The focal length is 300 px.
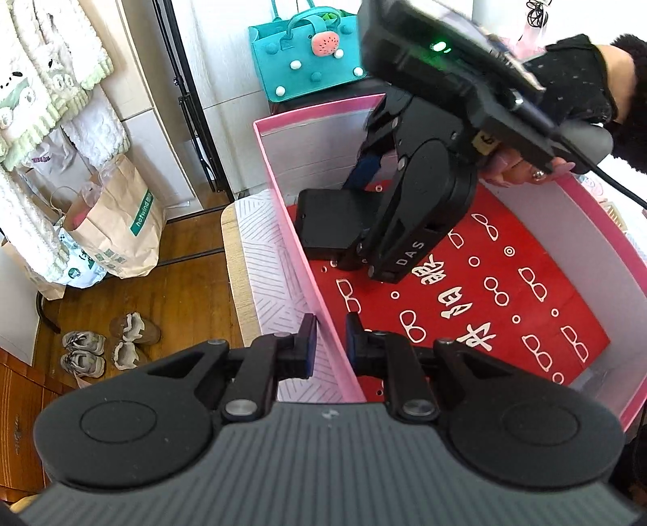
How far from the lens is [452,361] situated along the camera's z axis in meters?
0.078

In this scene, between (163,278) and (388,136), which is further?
(163,278)

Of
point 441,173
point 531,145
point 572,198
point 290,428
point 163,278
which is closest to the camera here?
point 290,428

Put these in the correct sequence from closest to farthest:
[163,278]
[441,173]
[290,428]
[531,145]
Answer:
[290,428] → [531,145] → [441,173] → [163,278]

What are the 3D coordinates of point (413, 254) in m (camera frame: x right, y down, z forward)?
(0.045, 0.002, 0.157)

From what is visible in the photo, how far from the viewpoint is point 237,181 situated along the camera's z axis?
43.91 inches

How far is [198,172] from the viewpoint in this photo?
47.72 inches

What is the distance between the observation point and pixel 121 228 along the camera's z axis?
30.32 inches

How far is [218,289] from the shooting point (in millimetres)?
1037

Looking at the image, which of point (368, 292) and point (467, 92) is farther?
point (368, 292)

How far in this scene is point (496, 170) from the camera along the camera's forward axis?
138mm

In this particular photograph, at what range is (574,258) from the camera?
0.190 metres

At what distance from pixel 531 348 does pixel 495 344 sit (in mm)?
31

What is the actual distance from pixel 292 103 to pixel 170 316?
33.05 inches

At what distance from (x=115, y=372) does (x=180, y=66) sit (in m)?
1.084

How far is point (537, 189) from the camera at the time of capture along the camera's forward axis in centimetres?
21.3

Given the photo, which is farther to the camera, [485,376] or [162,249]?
[162,249]

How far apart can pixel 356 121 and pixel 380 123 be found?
0.121 ft

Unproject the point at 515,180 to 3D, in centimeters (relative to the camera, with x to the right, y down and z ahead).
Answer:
(11.1, -4.1, 15.0)

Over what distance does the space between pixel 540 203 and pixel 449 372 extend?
220 mm

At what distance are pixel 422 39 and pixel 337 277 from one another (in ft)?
0.614

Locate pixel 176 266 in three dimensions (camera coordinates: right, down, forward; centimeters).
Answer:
(-61.7, 6.6, 111.5)

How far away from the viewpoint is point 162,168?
3.408ft
